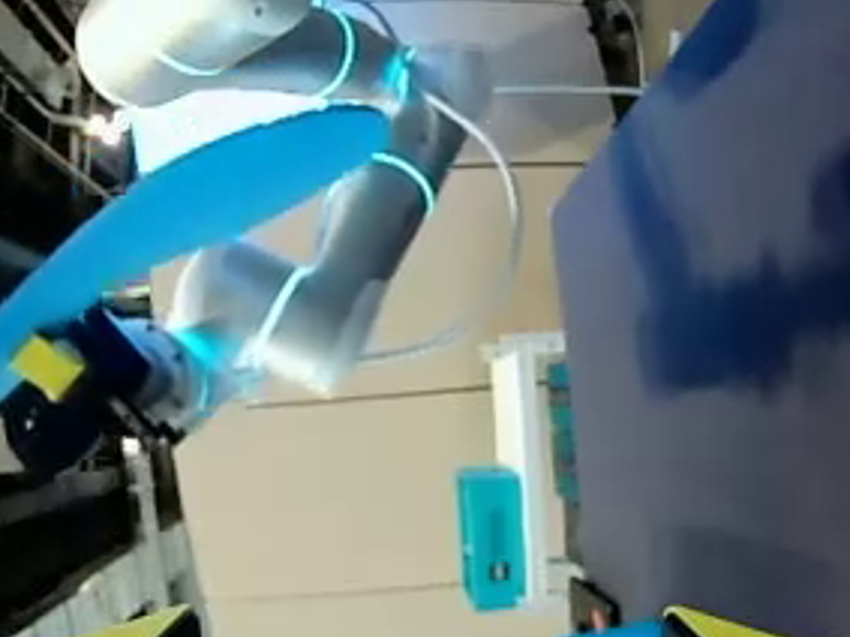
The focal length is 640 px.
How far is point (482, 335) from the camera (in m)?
2.311
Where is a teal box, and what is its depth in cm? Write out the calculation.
Location: (488, 491)
Opposite edges: (487, 467), (496, 607)
Size in the image = √((496 − 487)² + (607 − 467)²) = 140 px
Actual size ≈ 41.9 cm
Distance = focal length × actual size / size in the image = 640 × 41.9 / 140 = 191.5 cm
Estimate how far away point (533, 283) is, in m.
2.286
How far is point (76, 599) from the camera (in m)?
5.518
